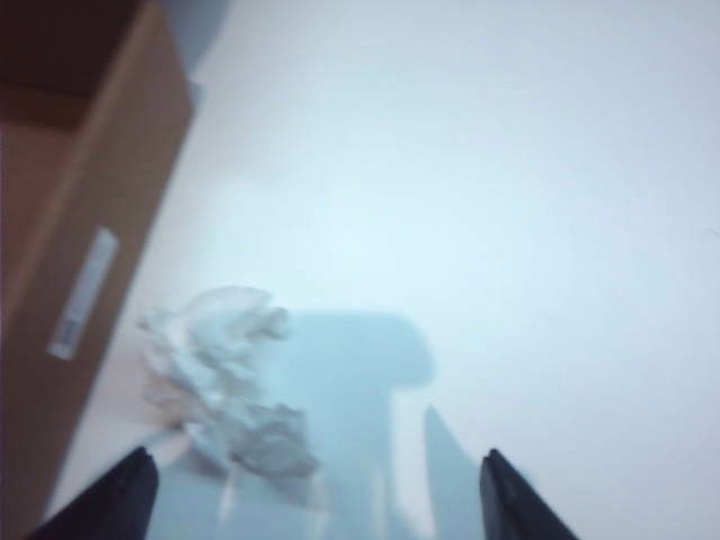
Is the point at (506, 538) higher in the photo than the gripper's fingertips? No
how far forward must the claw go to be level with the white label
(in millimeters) 82mm
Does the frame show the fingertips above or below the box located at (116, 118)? Below
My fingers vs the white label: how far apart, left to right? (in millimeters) 81mm to the left
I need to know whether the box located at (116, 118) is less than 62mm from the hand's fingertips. No
